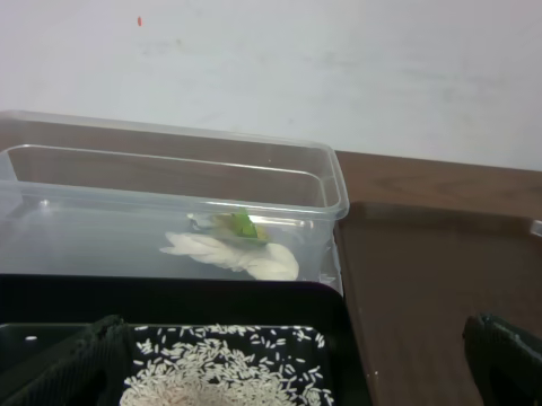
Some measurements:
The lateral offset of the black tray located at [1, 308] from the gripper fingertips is 21cm left.
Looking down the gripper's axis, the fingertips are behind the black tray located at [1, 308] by 13cm.
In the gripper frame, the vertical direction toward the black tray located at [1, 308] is down.
